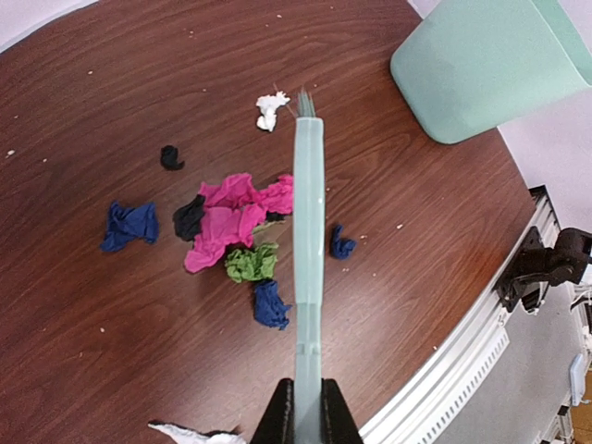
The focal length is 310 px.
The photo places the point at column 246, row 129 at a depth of 35 centimetres.
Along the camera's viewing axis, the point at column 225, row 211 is 29 centimetres out.
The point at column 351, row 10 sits 45 centimetres from the camera.
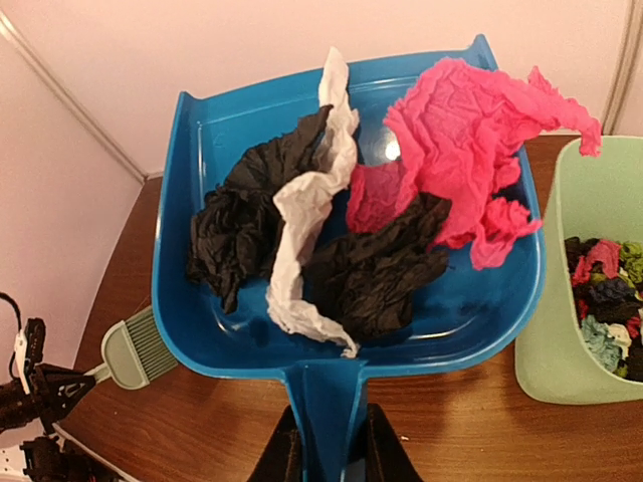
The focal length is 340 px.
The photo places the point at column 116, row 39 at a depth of 52 centimetres.
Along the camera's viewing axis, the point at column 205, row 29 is 51 centimetres out.
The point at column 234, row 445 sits 43 centimetres from the camera.
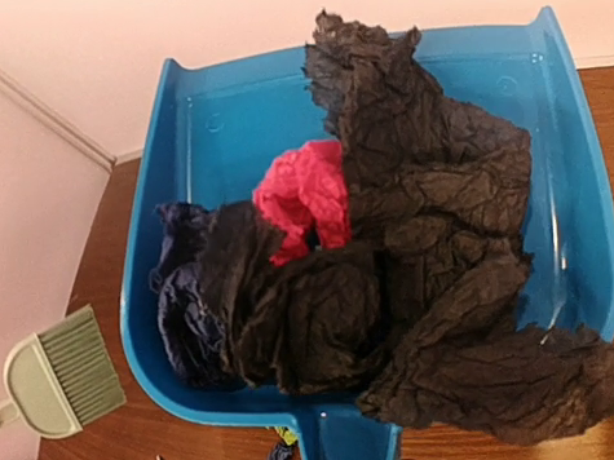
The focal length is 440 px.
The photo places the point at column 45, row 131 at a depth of 81 centimetres.
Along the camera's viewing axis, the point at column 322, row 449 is 8 centimetres out.
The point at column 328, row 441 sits 8 centimetres from the camera.
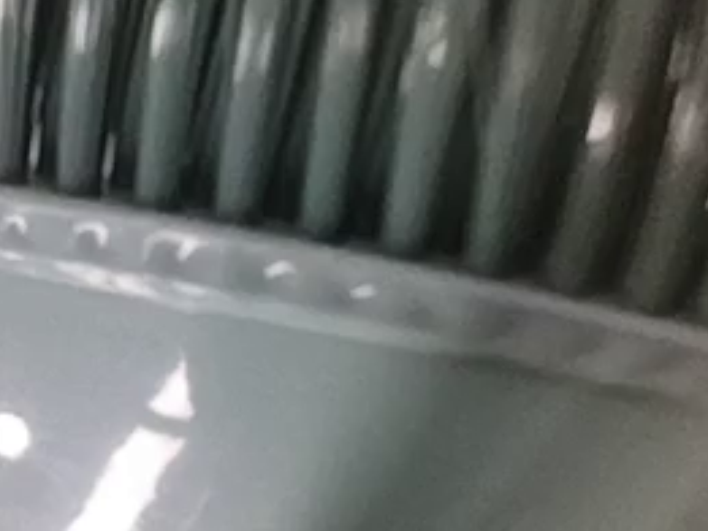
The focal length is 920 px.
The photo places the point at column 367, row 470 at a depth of 7 centimetres.
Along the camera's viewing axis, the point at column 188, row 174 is 7 centimetres out.
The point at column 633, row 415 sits 7 centimetres from the camera.
